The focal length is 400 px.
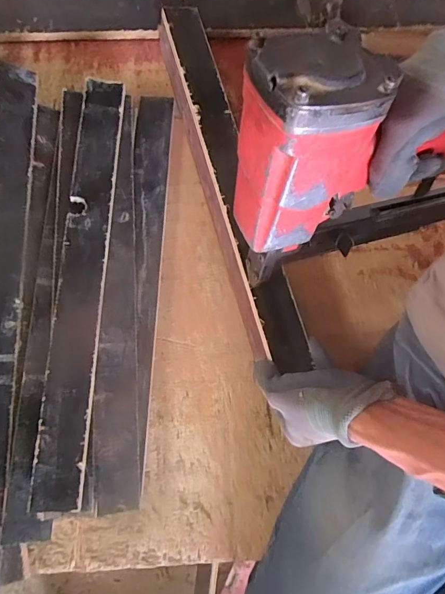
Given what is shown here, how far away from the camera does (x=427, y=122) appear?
0.268 m

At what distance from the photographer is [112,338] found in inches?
17.66

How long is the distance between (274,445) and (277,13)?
0.605 metres

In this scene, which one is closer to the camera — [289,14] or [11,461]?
[11,461]

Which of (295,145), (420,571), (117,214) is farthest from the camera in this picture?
(117,214)

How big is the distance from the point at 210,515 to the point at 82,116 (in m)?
0.497

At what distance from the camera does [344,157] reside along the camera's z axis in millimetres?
255

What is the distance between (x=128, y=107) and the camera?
19.95 inches

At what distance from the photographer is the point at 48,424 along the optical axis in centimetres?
40.5

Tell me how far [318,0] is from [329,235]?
41.7 cm

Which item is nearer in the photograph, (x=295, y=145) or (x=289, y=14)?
(x=295, y=145)

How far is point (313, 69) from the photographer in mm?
221

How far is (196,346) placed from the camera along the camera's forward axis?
18.93 inches

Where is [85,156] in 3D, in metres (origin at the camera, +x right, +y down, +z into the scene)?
(-0.165, -0.170, 0.475)

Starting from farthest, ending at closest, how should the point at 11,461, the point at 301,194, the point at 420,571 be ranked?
the point at 11,461 → the point at 420,571 → the point at 301,194

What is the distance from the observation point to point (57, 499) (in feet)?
1.290

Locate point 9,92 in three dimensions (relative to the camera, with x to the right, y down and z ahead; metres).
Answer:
(-0.267, -0.256, 0.492)

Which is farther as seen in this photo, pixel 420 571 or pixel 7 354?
pixel 7 354

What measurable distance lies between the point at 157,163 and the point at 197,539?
1.450 ft

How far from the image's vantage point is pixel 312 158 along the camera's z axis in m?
0.243

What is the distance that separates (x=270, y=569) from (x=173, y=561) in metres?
0.106

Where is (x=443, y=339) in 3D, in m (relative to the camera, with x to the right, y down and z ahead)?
(0.211, 0.040, 0.377)

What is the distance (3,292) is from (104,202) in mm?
152
